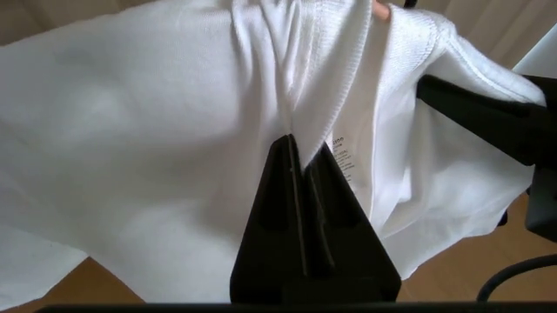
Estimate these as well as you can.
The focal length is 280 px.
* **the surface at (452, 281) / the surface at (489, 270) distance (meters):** 0.2
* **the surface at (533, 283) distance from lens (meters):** 1.2
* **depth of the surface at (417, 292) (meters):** 1.2
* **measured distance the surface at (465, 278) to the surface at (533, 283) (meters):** 0.3
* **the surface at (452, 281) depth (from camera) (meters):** 1.2
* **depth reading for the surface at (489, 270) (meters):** 1.3
